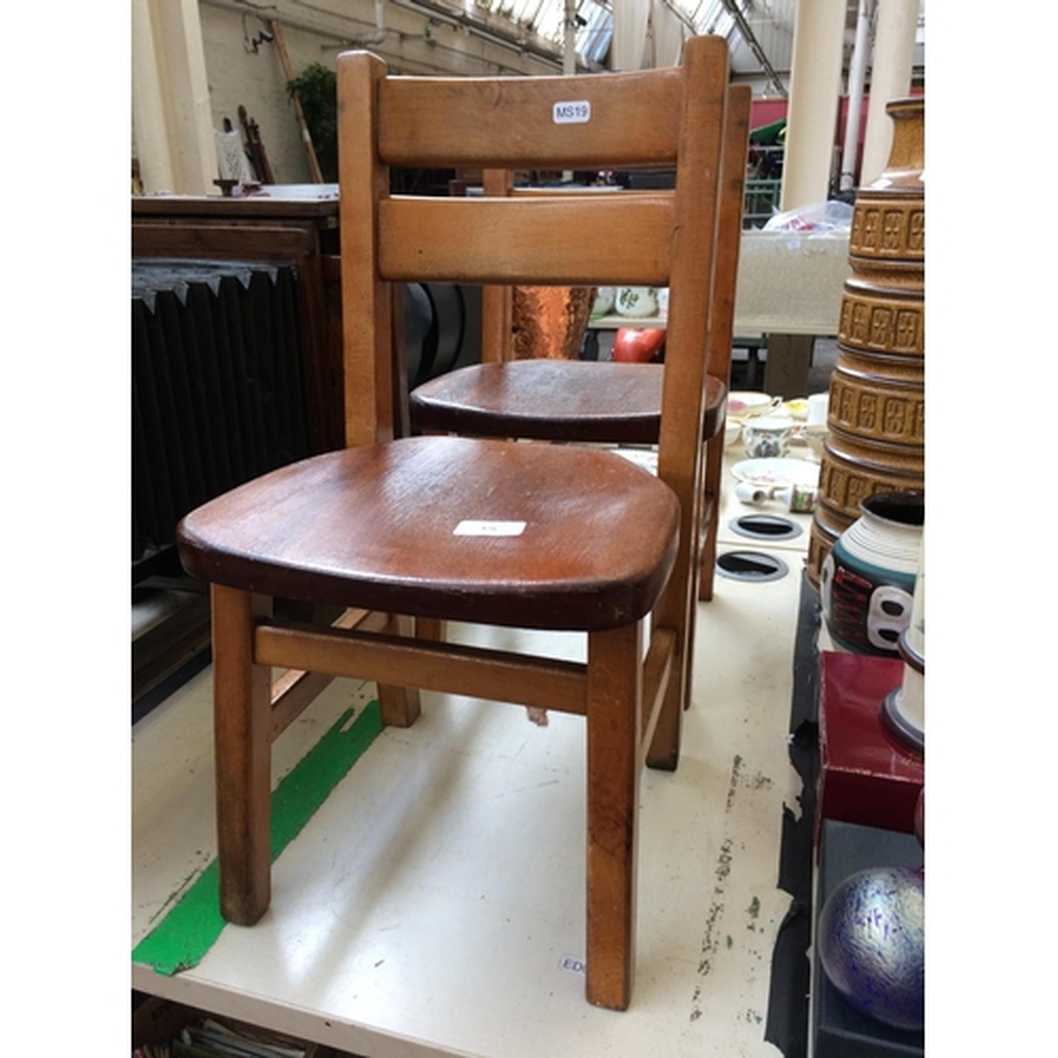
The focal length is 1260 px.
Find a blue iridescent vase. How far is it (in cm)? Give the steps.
Location: (877, 944)
Edges: (868, 870), (887, 1025)
Size in pixels = sqrt((887 - 868)^2 + (1025 - 870)^2) = 156 px
Actual size: about 8.1 cm
Distance from the camera = focal length * actual size / size in pixels = 1260 * 8.1 / 156 = 65.4 cm
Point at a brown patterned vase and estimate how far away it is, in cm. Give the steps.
Location: (881, 345)
Edges: (817, 587), (919, 96)
Size in pixels = sqrt((919 - 817)^2 + (587 - 96)^2) = 501 px
Actual size: about 42.3 cm
Distance from the camera = focal length * actual size / size in pixels = 1260 * 42.3 / 501 = 106.4 cm
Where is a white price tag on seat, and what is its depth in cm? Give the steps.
Location: (487, 527)
Edges: (453, 530), (523, 527)
Size in pixels = sqrt((523 - 453)^2 + (530 - 527)^2) = 70 px
Actual size: about 4.0 cm
Distance from the camera = focal length * actual size / size in pixels = 1260 * 4.0 / 70 = 72.0 cm
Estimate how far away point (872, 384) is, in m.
1.073
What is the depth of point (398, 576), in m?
0.670
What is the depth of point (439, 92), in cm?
83.0
